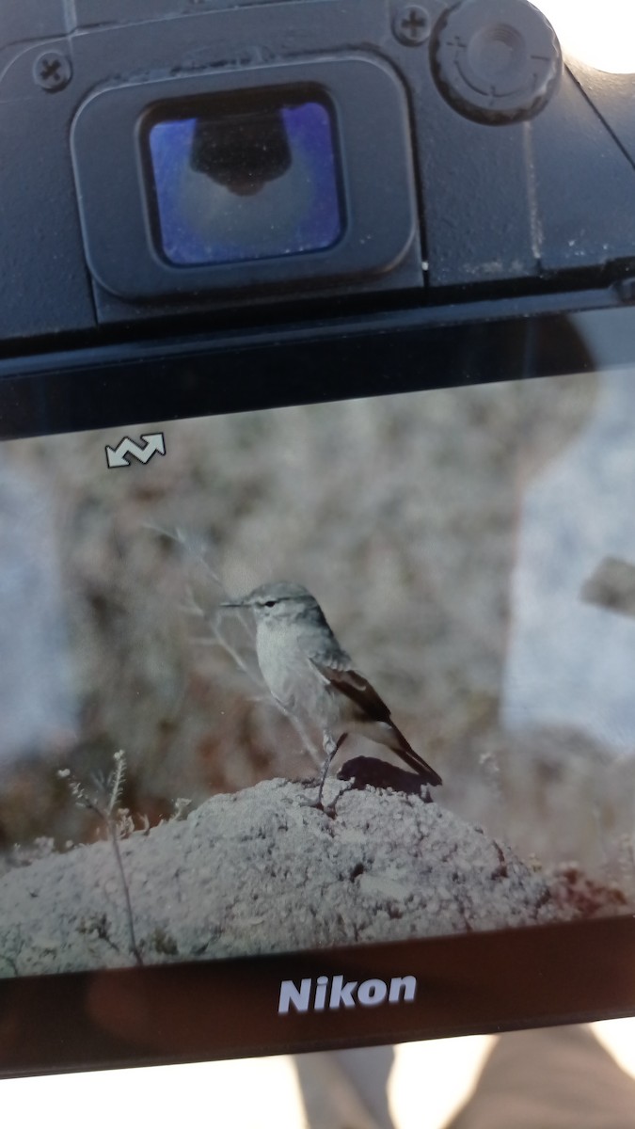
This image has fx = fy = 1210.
Q1. What would the nikon logo text at (x=343, y=993) measure tip to tip?
A1. Around 12 mm

Q2. Can you tell how far the nikon logo text at (x=343, y=993) is from the camera?
A2. Around 107 mm

